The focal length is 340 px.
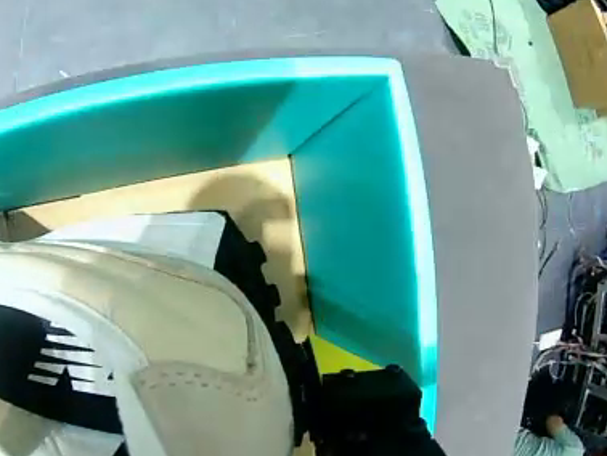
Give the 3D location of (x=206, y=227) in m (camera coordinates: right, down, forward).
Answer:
(-0.035, 0.000, 0.121)

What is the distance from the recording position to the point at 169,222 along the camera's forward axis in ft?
0.40

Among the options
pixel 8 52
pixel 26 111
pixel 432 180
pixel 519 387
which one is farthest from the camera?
pixel 8 52

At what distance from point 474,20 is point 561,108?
0.77m

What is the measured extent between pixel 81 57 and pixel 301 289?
3.030ft

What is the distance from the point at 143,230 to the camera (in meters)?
0.12

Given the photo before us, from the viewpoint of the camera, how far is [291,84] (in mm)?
95

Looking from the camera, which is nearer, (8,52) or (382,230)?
(382,230)

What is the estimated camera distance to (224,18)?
0.89 meters

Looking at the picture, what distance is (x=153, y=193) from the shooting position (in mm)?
205

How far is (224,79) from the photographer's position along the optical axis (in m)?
0.09

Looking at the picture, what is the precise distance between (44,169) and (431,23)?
147.9 cm

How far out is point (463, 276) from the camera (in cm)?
28.7

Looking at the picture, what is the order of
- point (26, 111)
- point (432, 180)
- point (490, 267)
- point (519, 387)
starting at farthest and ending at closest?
point (519, 387)
point (490, 267)
point (432, 180)
point (26, 111)

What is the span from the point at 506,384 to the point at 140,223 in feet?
1.35

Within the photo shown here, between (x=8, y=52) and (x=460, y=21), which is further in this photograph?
(x=460, y=21)

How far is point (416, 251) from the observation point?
0.11m

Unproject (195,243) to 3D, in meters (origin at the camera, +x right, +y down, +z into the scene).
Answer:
(-0.038, 0.005, 0.116)

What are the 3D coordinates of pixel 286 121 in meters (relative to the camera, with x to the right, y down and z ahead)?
(-0.007, -0.045, 0.138)

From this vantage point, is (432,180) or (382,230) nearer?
(382,230)

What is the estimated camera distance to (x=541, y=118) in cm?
139.4

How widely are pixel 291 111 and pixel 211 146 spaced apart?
0.161 ft

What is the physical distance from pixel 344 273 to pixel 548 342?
197.7 centimetres
